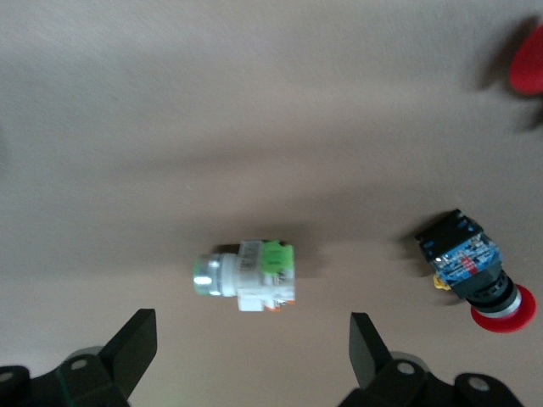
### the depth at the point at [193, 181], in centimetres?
20.2 cm

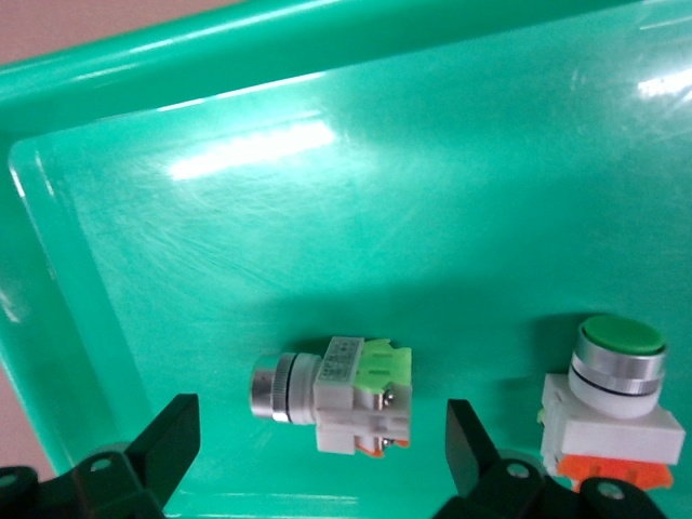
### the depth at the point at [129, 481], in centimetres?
9.6 cm

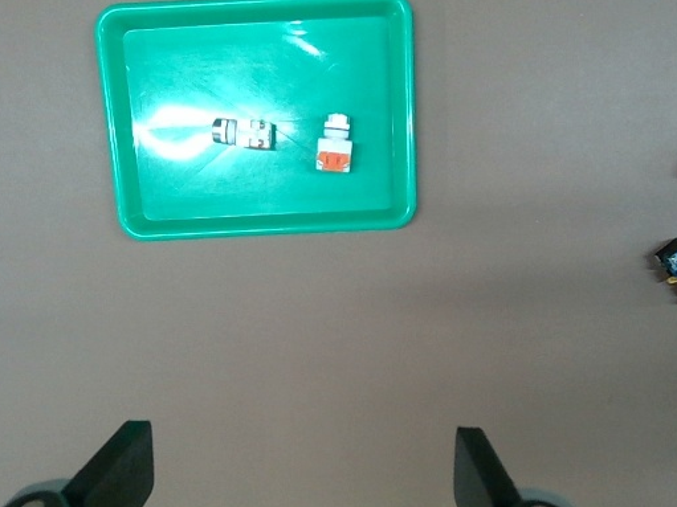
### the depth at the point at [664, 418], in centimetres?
65.0 cm

